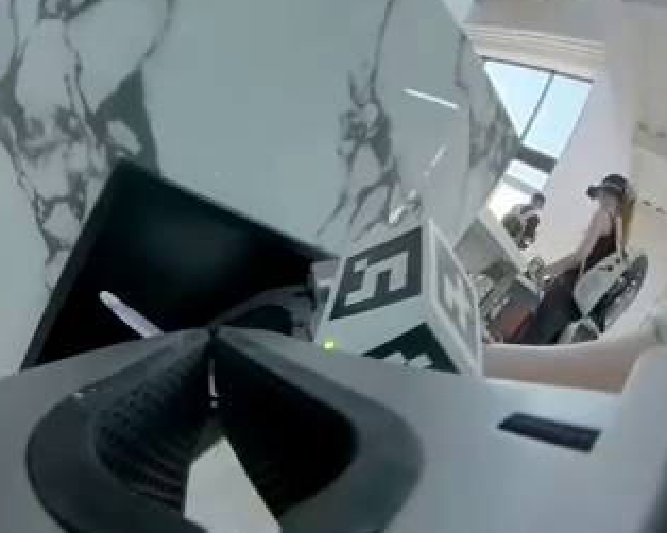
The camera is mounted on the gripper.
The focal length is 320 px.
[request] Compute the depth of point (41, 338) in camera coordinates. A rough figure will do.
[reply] 17 cm
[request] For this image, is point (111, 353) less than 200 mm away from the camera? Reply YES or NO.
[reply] YES
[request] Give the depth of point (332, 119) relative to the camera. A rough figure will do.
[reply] 20 cm
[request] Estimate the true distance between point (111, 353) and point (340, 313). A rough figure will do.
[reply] 11 cm
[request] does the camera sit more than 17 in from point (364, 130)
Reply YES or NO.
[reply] NO
